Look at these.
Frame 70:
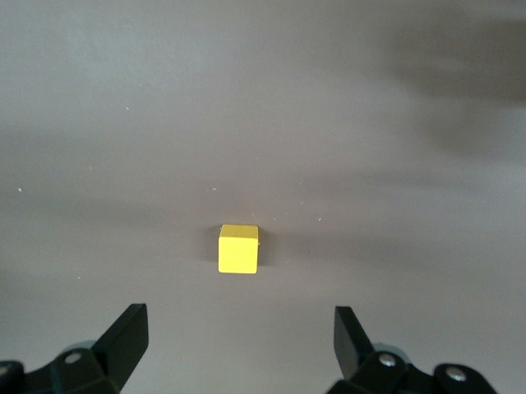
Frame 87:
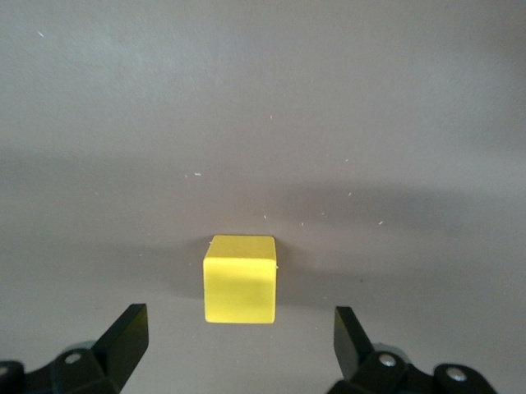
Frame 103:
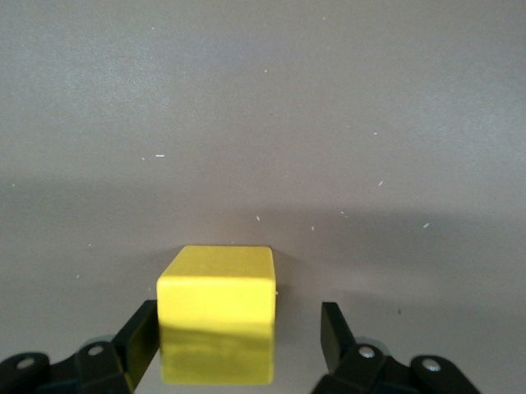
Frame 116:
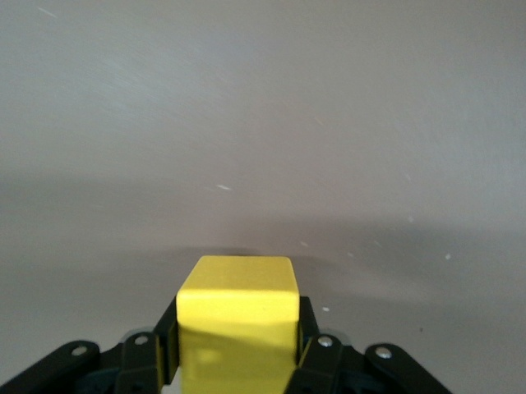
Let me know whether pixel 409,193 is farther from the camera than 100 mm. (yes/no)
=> Yes.
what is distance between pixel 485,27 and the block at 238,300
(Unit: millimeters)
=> 207
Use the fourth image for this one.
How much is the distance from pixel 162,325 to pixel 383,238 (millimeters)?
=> 141
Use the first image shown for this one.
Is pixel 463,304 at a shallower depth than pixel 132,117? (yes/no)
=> No.
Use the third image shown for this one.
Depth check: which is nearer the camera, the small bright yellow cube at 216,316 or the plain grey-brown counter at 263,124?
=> small bright yellow cube
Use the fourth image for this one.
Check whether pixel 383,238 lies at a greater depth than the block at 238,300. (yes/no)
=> Yes.
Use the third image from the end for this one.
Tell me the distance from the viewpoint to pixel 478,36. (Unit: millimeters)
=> 223
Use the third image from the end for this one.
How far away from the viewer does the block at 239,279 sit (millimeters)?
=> 217
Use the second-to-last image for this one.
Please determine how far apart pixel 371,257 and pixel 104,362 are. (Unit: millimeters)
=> 137
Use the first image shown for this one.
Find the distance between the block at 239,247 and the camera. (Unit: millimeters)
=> 402
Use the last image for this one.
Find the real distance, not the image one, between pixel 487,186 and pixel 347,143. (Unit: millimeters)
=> 92
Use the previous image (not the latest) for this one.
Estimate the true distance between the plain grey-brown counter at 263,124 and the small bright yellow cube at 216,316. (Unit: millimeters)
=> 98
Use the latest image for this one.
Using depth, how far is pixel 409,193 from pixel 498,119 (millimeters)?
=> 69
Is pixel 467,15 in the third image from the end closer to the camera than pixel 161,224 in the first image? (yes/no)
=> Yes.
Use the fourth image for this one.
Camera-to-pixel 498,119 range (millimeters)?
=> 191
